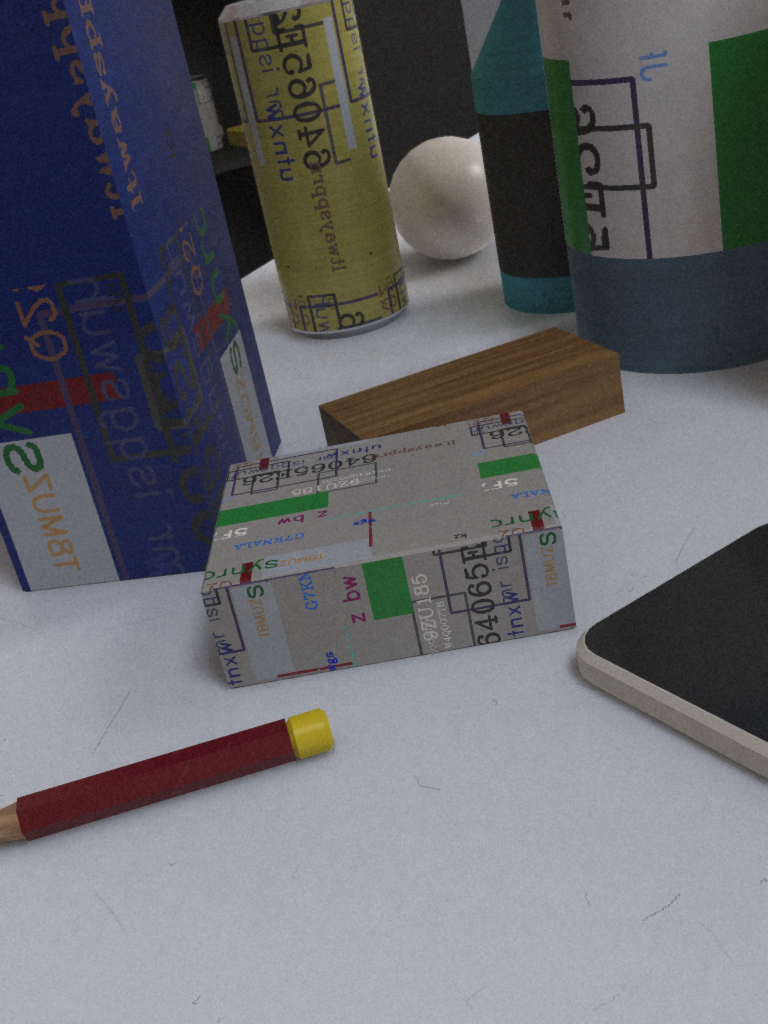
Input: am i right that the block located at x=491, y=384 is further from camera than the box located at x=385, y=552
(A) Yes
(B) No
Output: (A) Yes
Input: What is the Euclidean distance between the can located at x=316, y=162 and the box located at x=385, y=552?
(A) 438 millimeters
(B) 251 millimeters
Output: (B) 251 millimeters
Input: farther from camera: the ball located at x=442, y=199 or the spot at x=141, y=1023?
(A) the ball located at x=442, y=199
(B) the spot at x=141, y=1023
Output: (A) the ball located at x=442, y=199
